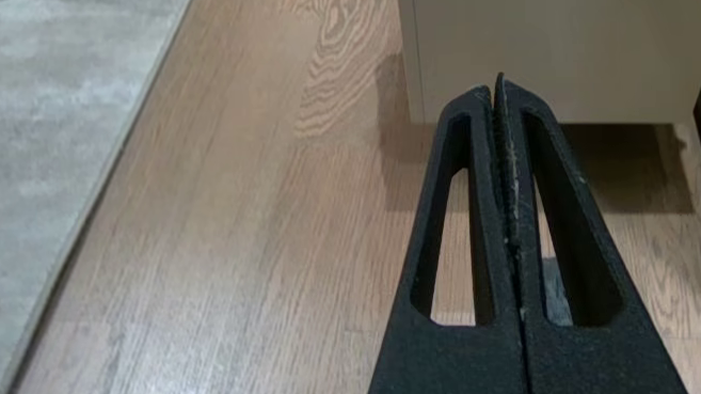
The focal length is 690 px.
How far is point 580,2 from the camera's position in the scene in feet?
2.435

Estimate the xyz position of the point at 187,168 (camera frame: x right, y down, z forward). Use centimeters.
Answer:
(-24.7, -4.7, 108.2)

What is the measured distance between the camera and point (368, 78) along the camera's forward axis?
3.765ft

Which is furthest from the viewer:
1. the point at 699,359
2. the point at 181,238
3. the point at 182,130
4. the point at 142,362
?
the point at 182,130

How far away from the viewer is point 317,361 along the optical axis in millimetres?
863

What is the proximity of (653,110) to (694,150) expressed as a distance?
17.1 centimetres

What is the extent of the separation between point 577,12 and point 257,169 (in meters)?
0.531

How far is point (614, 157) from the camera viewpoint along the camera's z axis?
988mm

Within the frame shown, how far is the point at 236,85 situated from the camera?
3.863 feet

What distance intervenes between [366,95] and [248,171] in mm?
228

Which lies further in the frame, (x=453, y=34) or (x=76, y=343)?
(x=76, y=343)

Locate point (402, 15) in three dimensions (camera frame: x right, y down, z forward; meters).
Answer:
(0.059, -0.213, 0.785)

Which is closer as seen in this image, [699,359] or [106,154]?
[699,359]

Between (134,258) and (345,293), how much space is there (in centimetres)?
30.2

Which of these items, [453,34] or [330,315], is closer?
[453,34]

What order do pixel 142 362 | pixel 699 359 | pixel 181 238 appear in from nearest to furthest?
pixel 699 359 → pixel 142 362 → pixel 181 238

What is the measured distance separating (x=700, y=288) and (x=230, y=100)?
770 millimetres

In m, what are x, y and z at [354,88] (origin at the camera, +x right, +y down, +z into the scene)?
(0.006, -0.183, 1.138)

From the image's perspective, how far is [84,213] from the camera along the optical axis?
104.4 cm

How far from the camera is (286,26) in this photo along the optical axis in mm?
1256

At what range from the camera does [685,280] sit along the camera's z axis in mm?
857

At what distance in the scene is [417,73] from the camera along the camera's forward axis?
0.856 meters

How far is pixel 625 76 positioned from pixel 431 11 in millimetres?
266
